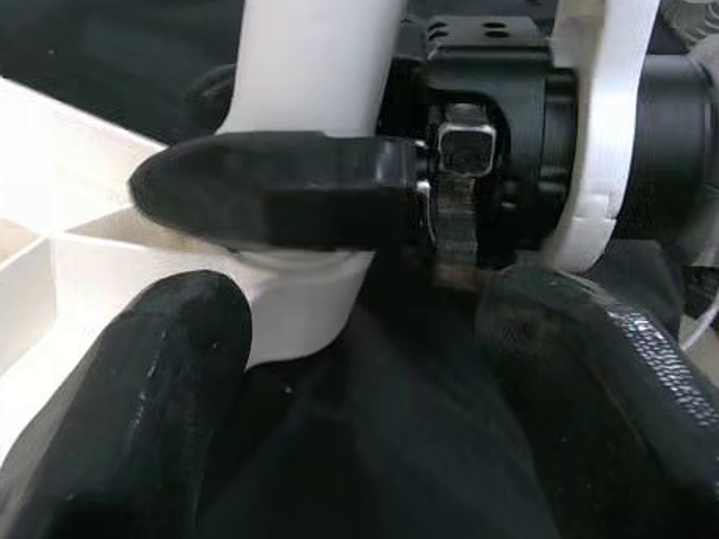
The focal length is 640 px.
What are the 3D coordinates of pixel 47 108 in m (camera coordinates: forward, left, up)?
(0.191, 0.100, 0.051)

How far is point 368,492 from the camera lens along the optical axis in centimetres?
17.1

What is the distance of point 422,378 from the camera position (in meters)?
0.205

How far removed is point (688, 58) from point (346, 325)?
12.3cm

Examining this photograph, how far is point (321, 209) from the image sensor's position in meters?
0.135

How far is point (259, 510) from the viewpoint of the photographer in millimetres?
161

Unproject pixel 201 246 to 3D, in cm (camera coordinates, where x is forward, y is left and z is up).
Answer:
(16.9, 4.4, 0.6)

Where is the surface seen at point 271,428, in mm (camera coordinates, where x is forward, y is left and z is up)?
(178, 25, -45)

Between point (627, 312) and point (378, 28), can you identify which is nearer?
point (627, 312)

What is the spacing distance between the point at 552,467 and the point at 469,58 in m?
0.101

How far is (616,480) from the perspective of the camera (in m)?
0.066

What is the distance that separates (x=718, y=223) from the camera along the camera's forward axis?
151mm

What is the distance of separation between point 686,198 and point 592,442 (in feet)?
0.343

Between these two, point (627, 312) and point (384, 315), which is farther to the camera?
point (384, 315)

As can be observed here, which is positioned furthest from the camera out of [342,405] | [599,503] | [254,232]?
[342,405]

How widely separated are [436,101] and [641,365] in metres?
0.096

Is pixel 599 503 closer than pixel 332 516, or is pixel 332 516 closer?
pixel 599 503

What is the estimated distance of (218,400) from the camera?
0.279 ft

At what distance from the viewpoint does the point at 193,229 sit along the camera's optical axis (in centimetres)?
14.7

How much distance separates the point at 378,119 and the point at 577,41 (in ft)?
0.176

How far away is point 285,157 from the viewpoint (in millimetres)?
134

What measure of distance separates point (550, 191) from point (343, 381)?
0.086m

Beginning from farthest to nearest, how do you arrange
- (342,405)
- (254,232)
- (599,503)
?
(342,405) → (254,232) → (599,503)
